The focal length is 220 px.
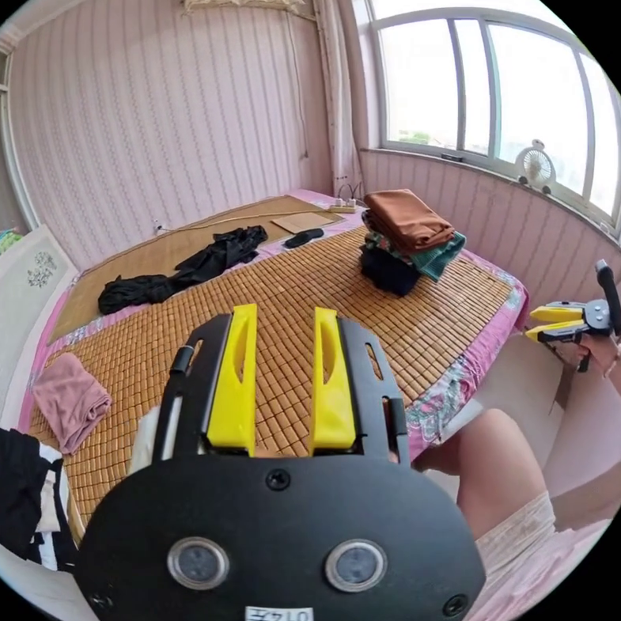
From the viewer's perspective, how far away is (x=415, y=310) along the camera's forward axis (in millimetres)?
768

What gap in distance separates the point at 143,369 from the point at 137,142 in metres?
1.784

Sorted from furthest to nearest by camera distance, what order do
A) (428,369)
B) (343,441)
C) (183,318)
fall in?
(183,318) > (428,369) > (343,441)

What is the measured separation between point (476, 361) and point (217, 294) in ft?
3.300

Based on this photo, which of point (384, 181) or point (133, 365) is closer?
point (133, 365)

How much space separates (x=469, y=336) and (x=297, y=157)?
7.229 feet

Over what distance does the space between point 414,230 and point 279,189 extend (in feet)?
5.984

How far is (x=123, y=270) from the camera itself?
1203 millimetres

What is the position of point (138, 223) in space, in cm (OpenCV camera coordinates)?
(-147.5, -75.6, 147.3)

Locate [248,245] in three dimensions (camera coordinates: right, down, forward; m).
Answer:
(-0.342, -0.359, 1.165)

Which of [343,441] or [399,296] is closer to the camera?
[343,441]

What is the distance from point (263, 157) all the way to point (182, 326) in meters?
1.830

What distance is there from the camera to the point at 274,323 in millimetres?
763

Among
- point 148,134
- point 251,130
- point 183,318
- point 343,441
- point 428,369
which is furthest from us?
point 251,130

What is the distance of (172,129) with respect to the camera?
1200 mm

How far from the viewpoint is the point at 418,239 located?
2.166 ft

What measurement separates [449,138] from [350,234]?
1.351 metres

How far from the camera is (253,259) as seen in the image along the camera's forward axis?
1.113 metres

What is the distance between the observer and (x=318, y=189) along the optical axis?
2.312 metres

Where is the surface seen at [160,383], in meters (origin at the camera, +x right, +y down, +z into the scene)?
(-0.465, 0.233, 0.575)

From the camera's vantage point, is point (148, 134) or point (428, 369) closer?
point (428, 369)

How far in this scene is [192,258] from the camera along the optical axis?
3.581 ft

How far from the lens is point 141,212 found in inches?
56.75
